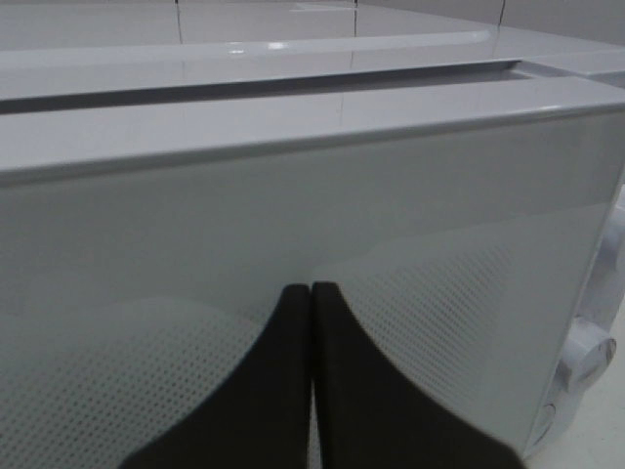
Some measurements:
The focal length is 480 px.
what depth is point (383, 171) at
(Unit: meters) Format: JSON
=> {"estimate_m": 0.118}
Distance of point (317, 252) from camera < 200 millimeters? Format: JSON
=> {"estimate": true}
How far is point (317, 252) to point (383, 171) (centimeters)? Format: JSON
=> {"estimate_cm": 2.6}
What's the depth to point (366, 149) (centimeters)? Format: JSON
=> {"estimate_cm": 11.4}
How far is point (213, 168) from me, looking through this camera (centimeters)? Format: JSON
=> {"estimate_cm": 10.0}
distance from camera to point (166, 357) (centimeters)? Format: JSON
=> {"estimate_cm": 11.3}
